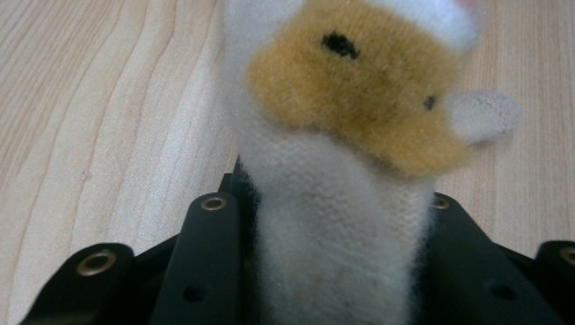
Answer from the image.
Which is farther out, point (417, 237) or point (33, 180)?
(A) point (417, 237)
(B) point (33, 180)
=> (B) point (33, 180)
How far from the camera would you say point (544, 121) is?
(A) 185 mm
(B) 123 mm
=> (B) 123 mm
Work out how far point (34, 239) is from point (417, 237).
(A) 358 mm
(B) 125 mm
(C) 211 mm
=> (B) 125 mm
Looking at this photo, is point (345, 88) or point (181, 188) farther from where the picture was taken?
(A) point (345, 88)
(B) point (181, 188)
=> (B) point (181, 188)
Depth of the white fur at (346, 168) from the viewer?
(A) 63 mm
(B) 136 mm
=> (A) 63 mm
